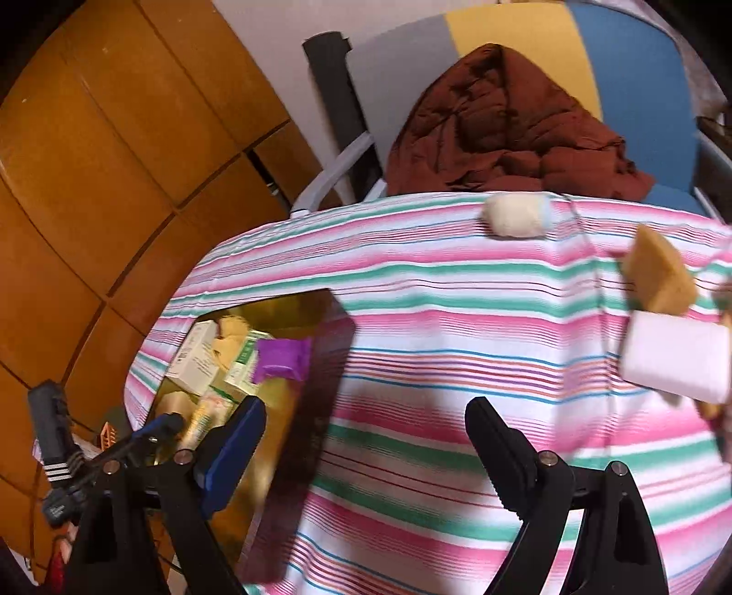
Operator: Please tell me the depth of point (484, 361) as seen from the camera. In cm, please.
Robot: About 20.0 cm.
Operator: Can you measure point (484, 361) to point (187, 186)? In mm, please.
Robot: About 1020 mm.
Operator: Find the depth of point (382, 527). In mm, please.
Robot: About 155 mm.
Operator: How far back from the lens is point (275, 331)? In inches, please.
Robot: About 13.4 in.
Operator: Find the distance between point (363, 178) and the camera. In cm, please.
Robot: About 100.8 cm.
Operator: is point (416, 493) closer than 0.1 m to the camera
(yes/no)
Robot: No.
